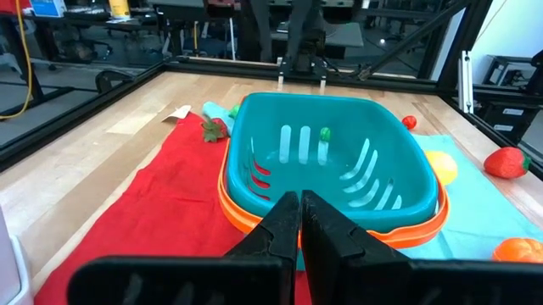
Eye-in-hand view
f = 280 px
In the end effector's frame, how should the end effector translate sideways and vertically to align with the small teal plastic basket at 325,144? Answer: Right 5.9 cm / down 5.9 cm.
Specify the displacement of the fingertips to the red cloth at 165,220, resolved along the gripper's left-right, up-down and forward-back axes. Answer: Left 11.8 cm / down 9.7 cm / forward 13.5 cm.
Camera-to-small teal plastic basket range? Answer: 37.8 cm.
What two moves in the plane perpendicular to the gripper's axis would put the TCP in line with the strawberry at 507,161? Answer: Right 30.6 cm / down 7.8 cm.
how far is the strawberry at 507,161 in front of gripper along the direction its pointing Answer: 24.8 cm.
